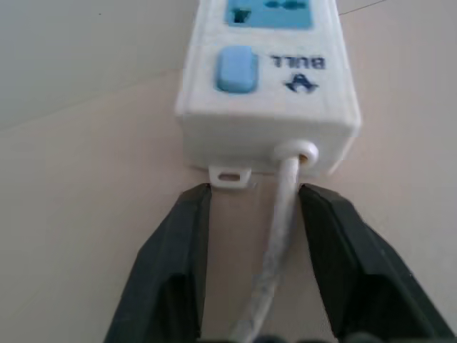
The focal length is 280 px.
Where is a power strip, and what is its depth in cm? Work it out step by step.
Location: (268, 86)
Endpoints: (180, 88), (354, 88)
Size in pixels = 354 - 180 = 174 px
True size ≈ 5.4 cm
Distance = focal length · true size / size in pixels = 280 · 5.4 / 174 = 8.7 cm
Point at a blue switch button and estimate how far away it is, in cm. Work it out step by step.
Location: (236, 68)
Endpoints: (216, 69), (257, 70)
Size in pixels = √((257 - 216)² + (70 - 69)²) = 41 px
True size ≈ 1.3 cm
Distance = focal length · true size / size in pixels = 280 · 1.3 / 41 = 8.9 cm
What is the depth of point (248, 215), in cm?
10.3
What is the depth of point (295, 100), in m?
0.083
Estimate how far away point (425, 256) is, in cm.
9.3
